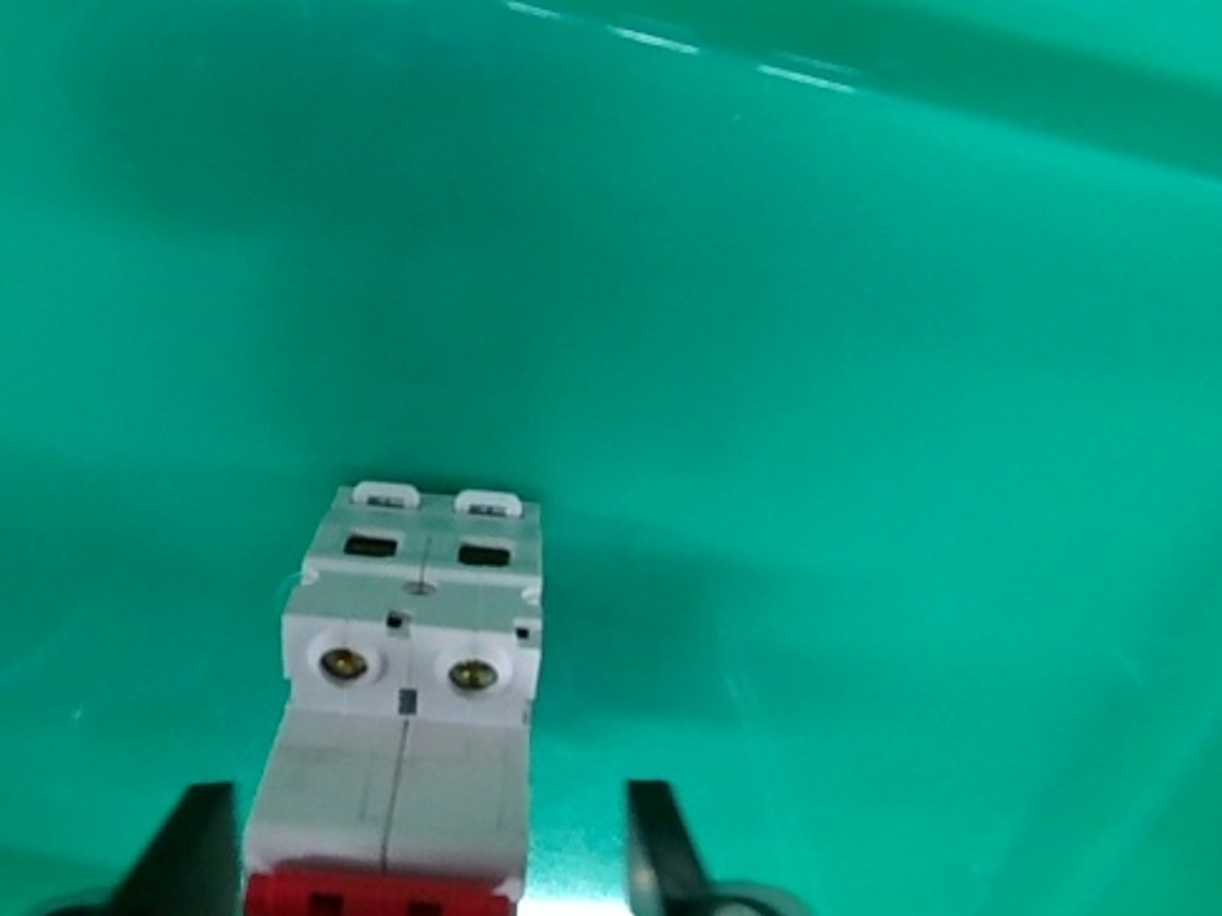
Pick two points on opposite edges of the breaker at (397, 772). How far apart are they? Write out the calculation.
Actual size ≈ 3.4 cm
Edges: (270, 763), (527, 782)
Size in the image = sqrt((527 - 270)^2 + (782 - 763)^2) = 258 px
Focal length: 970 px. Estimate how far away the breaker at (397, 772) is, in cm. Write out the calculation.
Depth = focal length * actual size / size in the image = 970 * 3.4 / 258 = 12.8 cm
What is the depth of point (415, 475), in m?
0.168
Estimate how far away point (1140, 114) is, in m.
0.128
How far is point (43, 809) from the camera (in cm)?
21.0
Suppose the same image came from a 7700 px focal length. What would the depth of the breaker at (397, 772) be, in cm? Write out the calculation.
Depth = focal length * actual size / size in the image = 7700 * 3.4 / 258 = 101.5 cm
